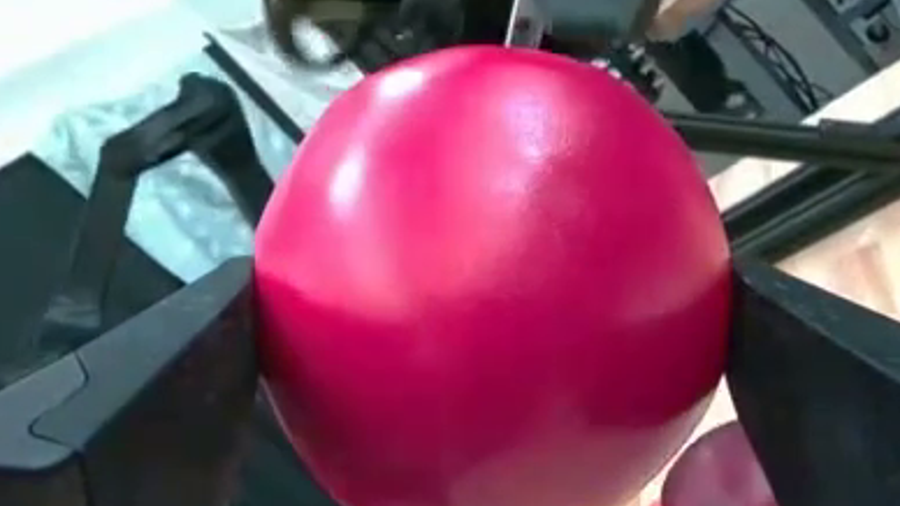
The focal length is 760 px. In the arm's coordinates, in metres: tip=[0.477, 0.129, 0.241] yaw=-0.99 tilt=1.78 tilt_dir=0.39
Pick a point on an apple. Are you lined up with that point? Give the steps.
Apple: pixel (488, 288)
Going straight down, the gripper lands at: (509, 297)
Error right in the picture: about 0.002 m
Error up in the picture: about -0.023 m
Picture right, in the arm's axes = (cos(yaw), sin(yaw)) = (cos(-0.99), sin(-0.99)) = (0.549, -0.836)
Picture up, in the arm's axes = (-sin(yaw), cos(yaw)) = (0.836, 0.549)
Move = error right * picture right + error up * picture up = 0.002 * (0.549, -0.836) + (-0.023) * (0.836, 0.549) = (-0.018, -0.014) m
New position = tip + move = (0.477, 0.129) + (-0.018, -0.014) = (0.459, 0.115) m
Length of the move = sqrt((-0.018)^2 + (-0.014)^2) = 0.023 m
Lined up (within 0.02 m)? 0.023 >= 0.02, so no
